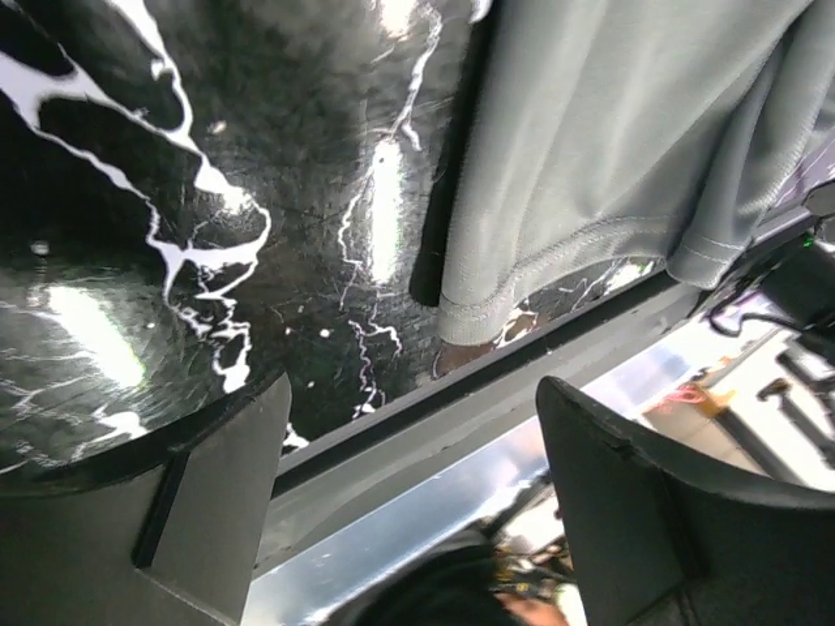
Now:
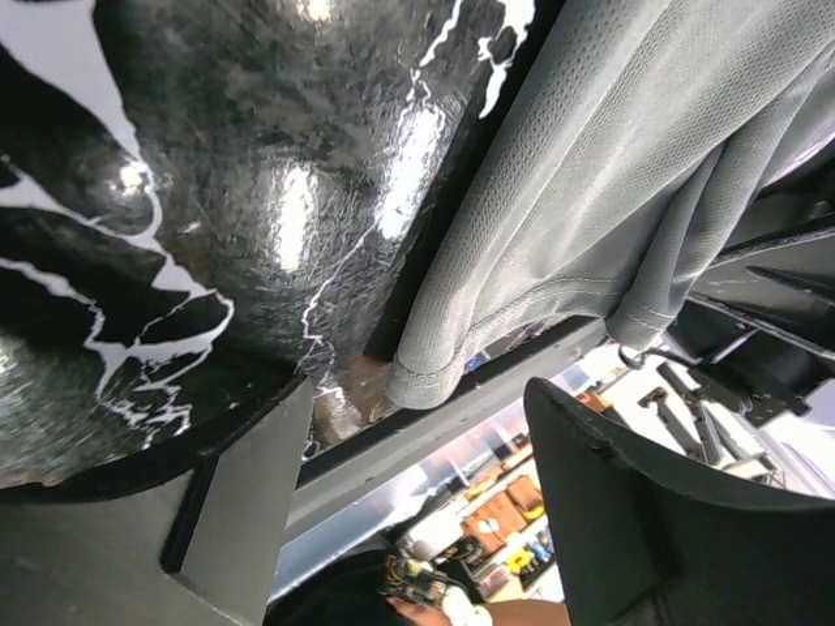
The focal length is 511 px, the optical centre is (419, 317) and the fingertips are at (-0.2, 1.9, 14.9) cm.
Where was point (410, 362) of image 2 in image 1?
[451, 292]
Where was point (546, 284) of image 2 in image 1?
[597, 225]
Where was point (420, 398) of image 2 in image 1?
[467, 332]
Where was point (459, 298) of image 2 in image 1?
[493, 223]
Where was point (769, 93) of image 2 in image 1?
out of view
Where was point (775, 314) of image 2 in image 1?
out of view
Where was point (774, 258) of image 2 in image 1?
out of view
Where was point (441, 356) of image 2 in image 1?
[482, 286]
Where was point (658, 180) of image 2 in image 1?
[702, 95]
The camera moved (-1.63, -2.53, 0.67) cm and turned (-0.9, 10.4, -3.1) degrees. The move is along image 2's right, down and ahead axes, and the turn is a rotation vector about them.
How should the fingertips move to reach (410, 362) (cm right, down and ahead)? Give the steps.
Same point in image 1: (451, 292)
Lens distortion: small
Corrected for the turn = (451, 292) rotated by (0.9, -10.4, 3.1) degrees = (359, 283)
Parallax in y = 283 − 362 = -79 px
Pixels from centre = 283 − 317 = -34 px
Depth = (focal length × move down − pixels from centre × move ahead) ÷ parallax = (511 × (-2.53) − (-34) × 0.67) ÷ (-79) = (-1292.83 − (-22.78)) ÷ (-79) = -1270.05 ÷ (-79) = 16.1 cm
Right of the camera = (x − centre x) × depth ÷ focal length = (410 − 419) × 16.1 ÷ 511 = -0.3 cm
Down from the camera = (y − centre y) × depth ÷ focal length = (362 − 317) × 16.1 ÷ 511 = 1.4 cm
Offset = (right, down, depth) − fingertips = (-0.3, 1.4, 16.1) − (-0.2, 1.9, 14.9) = (-0.1, -0.5, 1.2) cm
Would the fingertips close on that exact spot? maybe
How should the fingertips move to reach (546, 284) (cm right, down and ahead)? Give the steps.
Same point in image 1: (597, 225)
Lens distortion: small
Corrected for the turn = (597, 225) rotated by (0.9, -10.4, 3.1) degrees = (503, 228)
Parallax in y = 228 − 284 = -56 px
Pixels from centre = 228 − 317 = -89 px
Depth = (focal length × move down − pixels from centre × move ahead) ÷ parallax = (511 × (-2.53) − (-89) × 0.67) ÷ (-56) = (-1292.83 − (-59.63)) ÷ (-56) = -1233.2 ÷ (-56) = 22.0 cm
Right of the camera = (x − centre x) × depth ÷ focal length = (546 − 419) × 22.0 ÷ 511 = 5.5 cm
Down from the camera = (y − centre y) × depth ÷ focal length = (284 − 317) × 22.0 ÷ 511 = -1.4 cm
Offset = (right, down, depth) − fingertips = (5.5, -1.4, 22.0) − (-0.2, 1.9, 14.9) = (5.7, -3.3, 7.1) cm
Would the fingertips close on that exact spot? no
